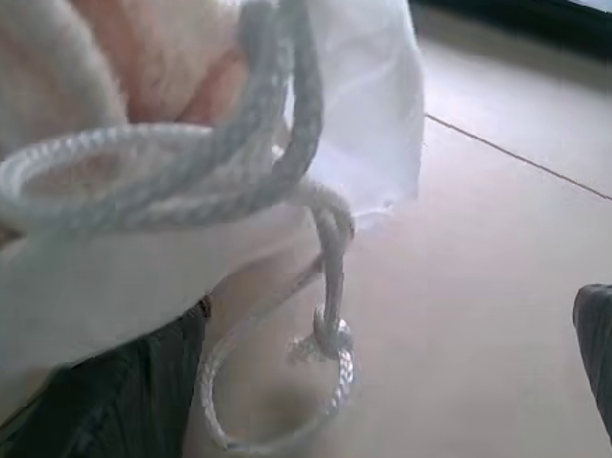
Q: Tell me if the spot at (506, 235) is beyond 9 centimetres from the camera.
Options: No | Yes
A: Yes
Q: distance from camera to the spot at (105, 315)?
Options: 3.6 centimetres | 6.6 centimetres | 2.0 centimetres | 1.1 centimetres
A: 6.6 centimetres
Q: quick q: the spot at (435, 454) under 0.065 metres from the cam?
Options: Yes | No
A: No
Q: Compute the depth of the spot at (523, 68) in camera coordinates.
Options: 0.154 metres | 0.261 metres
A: 0.261 metres
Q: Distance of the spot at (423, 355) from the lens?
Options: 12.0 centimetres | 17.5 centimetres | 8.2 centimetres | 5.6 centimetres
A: 12.0 centimetres
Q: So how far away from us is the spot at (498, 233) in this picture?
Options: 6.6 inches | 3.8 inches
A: 6.6 inches
